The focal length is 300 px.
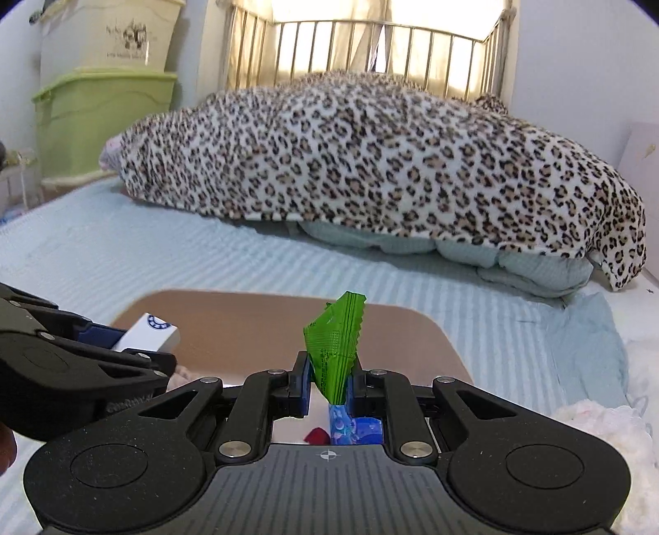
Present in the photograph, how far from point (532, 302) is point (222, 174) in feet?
2.482

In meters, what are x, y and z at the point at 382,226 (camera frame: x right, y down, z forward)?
(0.110, -0.125, 0.596)

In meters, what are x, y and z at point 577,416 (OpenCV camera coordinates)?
(0.259, 0.132, 0.220)

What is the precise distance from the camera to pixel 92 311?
0.375 meters

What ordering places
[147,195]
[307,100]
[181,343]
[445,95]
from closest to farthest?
[181,343]
[307,100]
[147,195]
[445,95]

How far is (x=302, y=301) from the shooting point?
0.973 feet

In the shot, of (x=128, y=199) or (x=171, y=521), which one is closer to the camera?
(x=171, y=521)

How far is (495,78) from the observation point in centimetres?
102.1

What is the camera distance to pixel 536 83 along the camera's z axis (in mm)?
794

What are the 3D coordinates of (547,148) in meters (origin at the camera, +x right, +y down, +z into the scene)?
(0.431, -0.276, 0.443)

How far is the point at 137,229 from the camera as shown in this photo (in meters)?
0.643

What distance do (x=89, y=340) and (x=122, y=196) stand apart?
3.221 ft

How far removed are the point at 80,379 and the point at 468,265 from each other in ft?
2.454

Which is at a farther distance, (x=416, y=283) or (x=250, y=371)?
(x=416, y=283)

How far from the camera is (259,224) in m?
0.724

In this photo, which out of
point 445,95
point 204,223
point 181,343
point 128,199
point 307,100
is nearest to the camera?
point 181,343

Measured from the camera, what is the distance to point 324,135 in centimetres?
56.1

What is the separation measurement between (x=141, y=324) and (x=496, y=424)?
21.5cm

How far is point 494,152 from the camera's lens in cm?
47.9

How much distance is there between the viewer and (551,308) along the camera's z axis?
539 millimetres

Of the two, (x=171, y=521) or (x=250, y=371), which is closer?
(x=171, y=521)

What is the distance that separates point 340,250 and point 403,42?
163.5 cm

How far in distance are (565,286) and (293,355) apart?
609 millimetres
